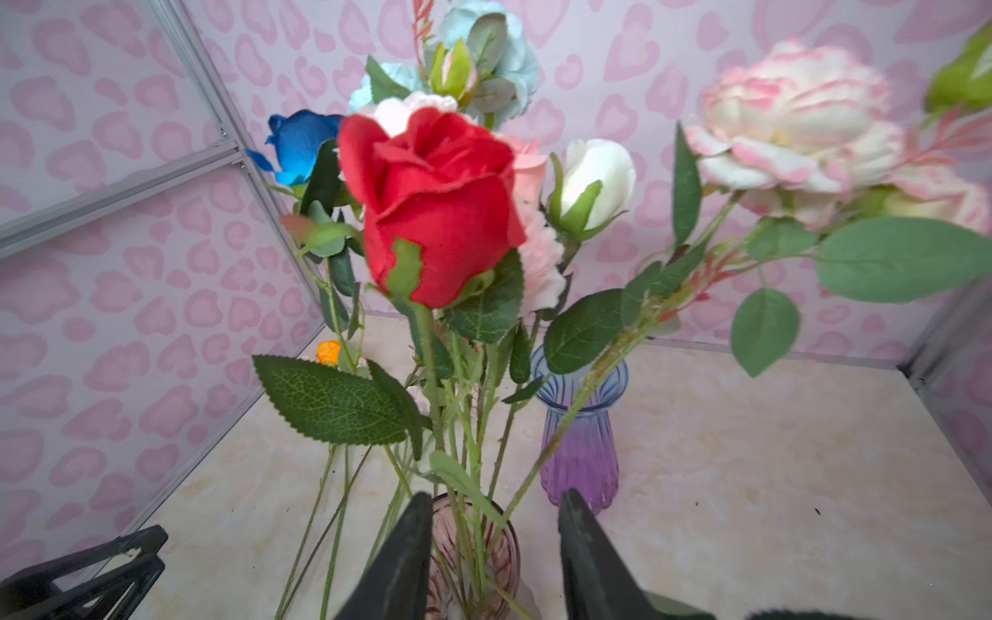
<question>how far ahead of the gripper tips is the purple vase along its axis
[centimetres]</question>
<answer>Along the gripper's pointing direction, the purple vase lies ahead of the fingertips by 21.5 cm.</answer>
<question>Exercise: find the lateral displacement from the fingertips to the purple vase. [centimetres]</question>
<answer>To be in line with the purple vase, the fingertips should slide 10.7 cm to the right.</answer>
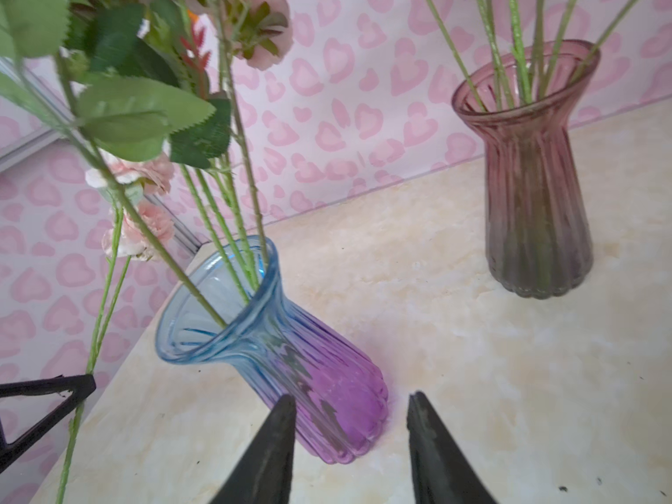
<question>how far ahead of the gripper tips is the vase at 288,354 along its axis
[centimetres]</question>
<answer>Along the gripper's pointing direction, the vase at 288,354 lies ahead of the fingertips by 10.0 cm.</answer>
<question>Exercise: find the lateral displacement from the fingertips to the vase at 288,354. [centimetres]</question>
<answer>To be in line with the vase at 288,354, the fingertips should slide 4.3 cm to the left.</answer>
